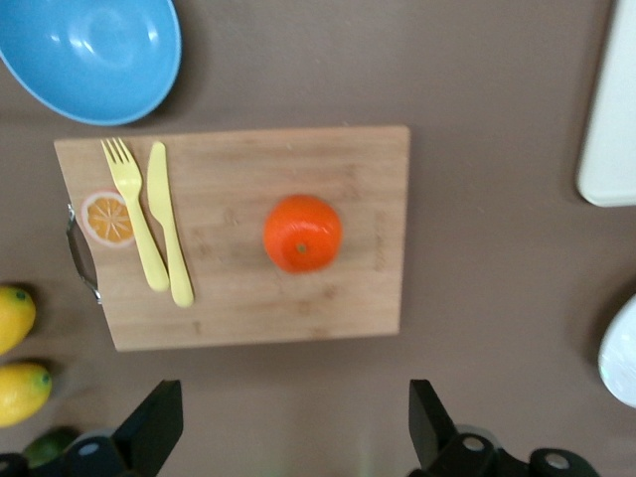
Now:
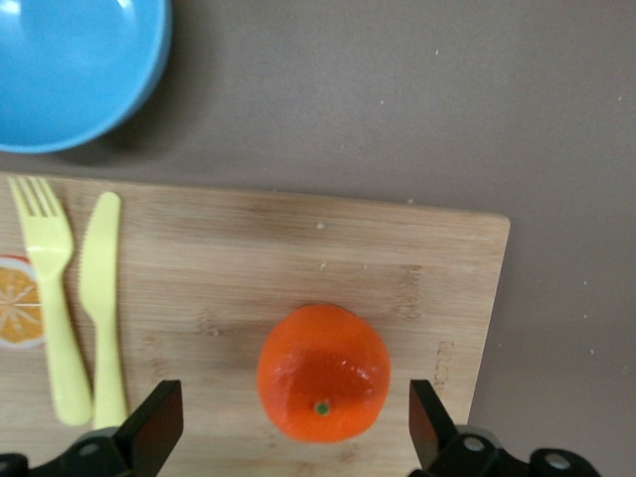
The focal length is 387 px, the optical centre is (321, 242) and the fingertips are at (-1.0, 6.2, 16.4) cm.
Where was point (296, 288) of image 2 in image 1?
[280, 188]
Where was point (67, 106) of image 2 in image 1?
[126, 92]
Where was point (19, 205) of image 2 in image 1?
[107, 157]
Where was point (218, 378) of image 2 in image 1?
[241, 252]
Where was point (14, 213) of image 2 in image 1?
[104, 162]
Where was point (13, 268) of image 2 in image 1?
[109, 197]
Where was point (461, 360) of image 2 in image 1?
[391, 223]
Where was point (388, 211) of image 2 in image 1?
[330, 132]
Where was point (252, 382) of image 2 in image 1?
[262, 252]
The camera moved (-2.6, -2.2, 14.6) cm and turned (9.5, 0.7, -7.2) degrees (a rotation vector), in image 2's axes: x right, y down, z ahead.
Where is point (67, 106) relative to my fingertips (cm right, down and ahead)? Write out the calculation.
Match in image 1: (126, 92)
Lens distortion: small
With the camera's turn undone = (126, 92) rotated by (-9.5, -0.7, 7.2) degrees = (146, 139)
Shift in x = 146 - 67 = 79 px
Pixels from centre = 146 - 321 = -175 px
Depth = (focal length · move right - pixels from centre · move ahead) / shift = (387 · (-2.6) - (-175) · 14.6) / 79 = (-1006.2 - (-2555)) / 79 = 1548.8 / 79 = 19.6 cm
Right of the camera ≈ -13.1 cm
Down from the camera ≈ -7.0 cm
From the fingertips = (right, down, depth) - fingertips = (-13.1, -7.0, 19.6) - (-1.0, 6.2, 16.4) = (-12.1, -13.2, 3.2) cm
Between the fingers? no
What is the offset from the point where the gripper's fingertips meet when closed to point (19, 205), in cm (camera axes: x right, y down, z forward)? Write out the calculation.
Match in image 1: (107, 157)
Lens distortion: small
With the camera's turn undone = (107, 157) rotated by (-9.5, -0.7, 7.2) degrees = (115, 196)
Shift in x = 115 - 19 = 96 px
Pixels from centre = 115 - 321 = -206 px
Depth = (focal length · move right - pixels from centre · move ahead) / shift = (387 · (-2.6) - (-206) · 14.6) / 96 = (-1006.2 - (-3007.6)) / 96 = 2001.4 / 96 = 20.8 cm
Right of the camera ≈ -16.4 cm
Down from the camera ≈ -2.1 cm
From the fingertips = (right, down, depth) - fingertips = (-16.4, -2.1, 20.8) - (-1.0, 6.2, 16.4) = (-15.4, -8.3, 4.4) cm
Between the fingers? no
